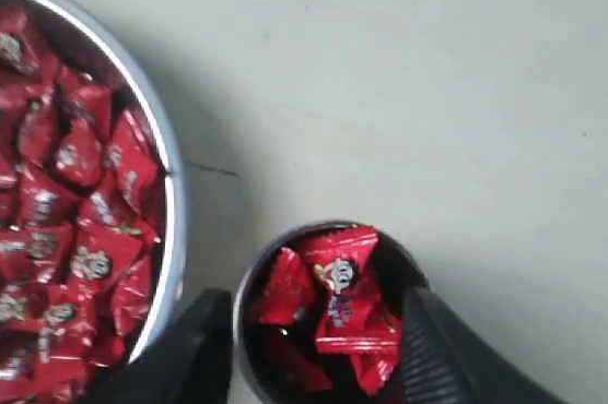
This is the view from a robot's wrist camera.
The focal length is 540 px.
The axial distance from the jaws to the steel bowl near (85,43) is 5.7 inches.
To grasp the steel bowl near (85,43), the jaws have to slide left.
